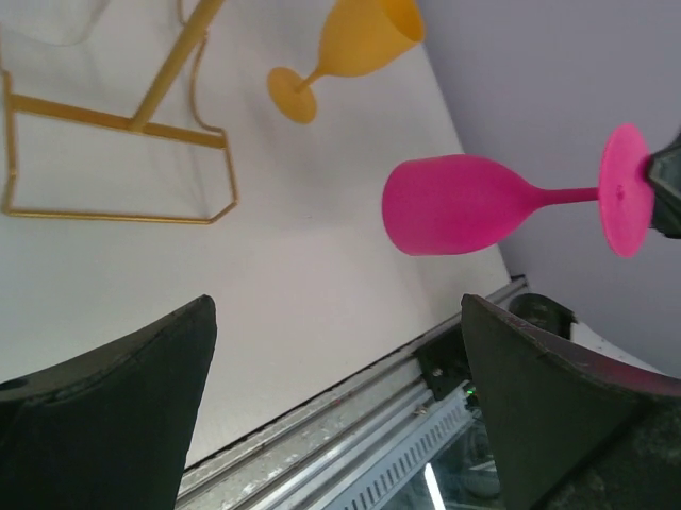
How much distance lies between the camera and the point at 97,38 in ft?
1.143

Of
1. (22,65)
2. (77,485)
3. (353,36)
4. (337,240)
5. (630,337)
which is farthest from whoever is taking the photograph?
(630,337)

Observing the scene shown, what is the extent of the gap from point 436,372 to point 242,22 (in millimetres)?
482

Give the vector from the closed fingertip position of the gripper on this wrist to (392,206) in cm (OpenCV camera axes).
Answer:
(4.1, -5.8, 18.4)

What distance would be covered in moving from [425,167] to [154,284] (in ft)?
0.757

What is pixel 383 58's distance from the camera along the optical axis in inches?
16.03

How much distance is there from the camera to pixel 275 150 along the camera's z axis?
17.96 inches

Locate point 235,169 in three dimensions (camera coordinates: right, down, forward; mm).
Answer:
(-107, -86, 411)

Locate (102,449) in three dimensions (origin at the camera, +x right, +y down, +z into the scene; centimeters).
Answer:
(-4.7, 3.8, 7.9)

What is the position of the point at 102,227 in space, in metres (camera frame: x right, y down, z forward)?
(-0.181, -0.021, 0.309)

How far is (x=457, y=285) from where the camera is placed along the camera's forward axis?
0.642 meters

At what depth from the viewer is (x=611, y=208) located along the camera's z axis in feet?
0.722

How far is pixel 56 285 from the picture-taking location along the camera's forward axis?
27.8 cm

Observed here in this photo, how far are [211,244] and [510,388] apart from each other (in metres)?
0.310

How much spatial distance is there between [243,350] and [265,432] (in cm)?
7.3

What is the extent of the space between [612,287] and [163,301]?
2.415 ft

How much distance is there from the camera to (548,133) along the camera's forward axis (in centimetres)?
74.6

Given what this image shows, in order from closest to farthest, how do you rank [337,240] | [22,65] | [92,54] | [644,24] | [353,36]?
[22,65] < [92,54] < [353,36] < [337,240] < [644,24]

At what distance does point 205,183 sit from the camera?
383mm

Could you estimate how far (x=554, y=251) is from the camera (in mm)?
778

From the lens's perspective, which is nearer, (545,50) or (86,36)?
(86,36)

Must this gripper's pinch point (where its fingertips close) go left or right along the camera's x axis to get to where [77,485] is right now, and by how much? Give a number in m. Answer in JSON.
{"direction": "left", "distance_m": 0.045}

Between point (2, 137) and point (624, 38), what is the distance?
81.5cm

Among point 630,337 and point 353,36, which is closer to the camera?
point 353,36

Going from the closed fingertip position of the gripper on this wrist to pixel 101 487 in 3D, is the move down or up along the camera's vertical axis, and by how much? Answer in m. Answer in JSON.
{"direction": "down", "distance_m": 0.026}

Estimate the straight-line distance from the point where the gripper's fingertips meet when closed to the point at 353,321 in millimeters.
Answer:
320

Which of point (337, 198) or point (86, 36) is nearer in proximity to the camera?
point (86, 36)
